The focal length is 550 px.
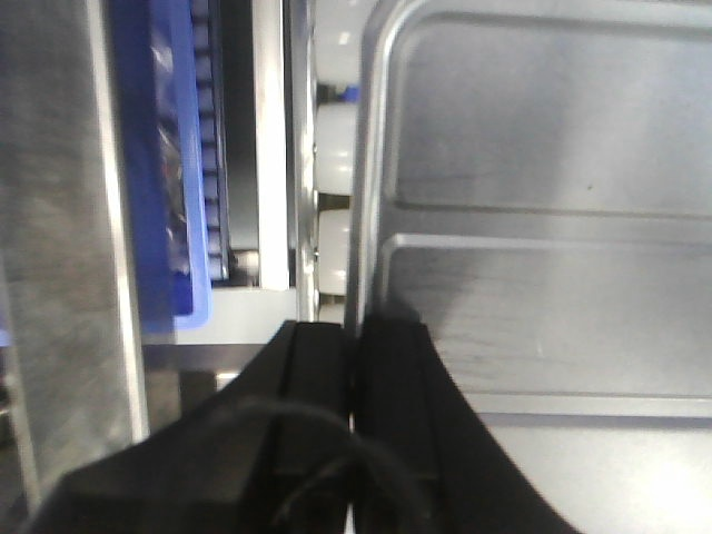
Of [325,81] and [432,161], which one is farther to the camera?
[325,81]

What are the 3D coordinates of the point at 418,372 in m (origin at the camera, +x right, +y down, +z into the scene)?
(0.013, 0.022, 0.093)

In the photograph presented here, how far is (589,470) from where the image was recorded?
13.5 cm

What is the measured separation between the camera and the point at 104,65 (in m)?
0.125

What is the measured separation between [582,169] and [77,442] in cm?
13.3

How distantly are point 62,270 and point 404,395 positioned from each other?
87 mm

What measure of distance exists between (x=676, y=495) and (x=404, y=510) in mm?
110

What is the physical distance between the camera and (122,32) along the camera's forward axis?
14.1 cm

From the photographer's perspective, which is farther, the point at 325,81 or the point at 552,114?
the point at 325,81

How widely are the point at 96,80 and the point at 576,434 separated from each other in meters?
0.140

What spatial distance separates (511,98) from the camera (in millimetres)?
109

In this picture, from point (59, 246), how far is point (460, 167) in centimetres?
9.1

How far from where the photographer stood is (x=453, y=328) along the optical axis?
4.88 inches

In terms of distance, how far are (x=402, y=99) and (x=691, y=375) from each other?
0.094 m

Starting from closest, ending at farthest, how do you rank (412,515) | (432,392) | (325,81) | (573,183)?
(412,515), (432,392), (573,183), (325,81)

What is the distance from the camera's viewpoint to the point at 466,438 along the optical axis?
7.6 cm

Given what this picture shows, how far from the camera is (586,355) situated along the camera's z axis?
0.416 feet

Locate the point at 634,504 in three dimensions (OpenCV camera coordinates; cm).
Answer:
(7.3, 6.6, 13.8)

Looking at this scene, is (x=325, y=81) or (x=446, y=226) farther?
(x=325, y=81)

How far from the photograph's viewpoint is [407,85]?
0.106m

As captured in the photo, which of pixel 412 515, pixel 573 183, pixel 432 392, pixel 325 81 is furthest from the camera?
pixel 325 81

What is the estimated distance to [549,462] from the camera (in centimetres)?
13.5

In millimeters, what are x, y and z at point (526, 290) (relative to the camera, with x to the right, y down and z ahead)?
(41, 11, 122)
